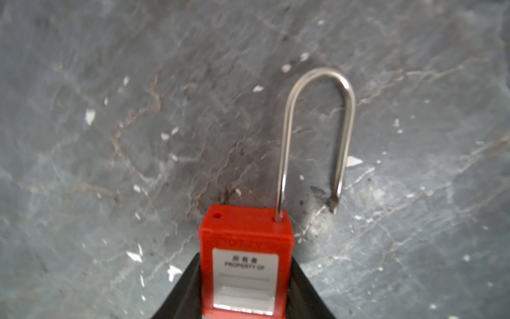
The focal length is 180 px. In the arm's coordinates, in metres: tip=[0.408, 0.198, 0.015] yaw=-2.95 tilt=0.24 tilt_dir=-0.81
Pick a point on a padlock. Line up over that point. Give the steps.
Padlock: at (245, 236)
Where the gripper would land: (242, 262)
Gap right in the image: about 0.004 m
Gap up in the image: about 0.029 m
Image right, in the arm's axes = (cos(yaw), sin(yaw)) = (cos(-2.95), sin(-2.95)) = (-0.982, -0.190)
Image up, in the arm's axes = (-sin(yaw), cos(yaw)) = (0.190, -0.982)
Move = gap right * image right + gap up * image up = 0.004 * (-0.982, -0.190) + 0.029 * (0.190, -0.982) = (0.002, -0.029) m
Goal = tip + move = (0.408, 0.198) + (0.002, -0.029) = (0.410, 0.169) m
Length of the move = sqrt(0.002^2 + (-0.029)^2) = 0.029 m
Lined up before moving (within 0.02 m)? 0.029 >= 0.02, so no
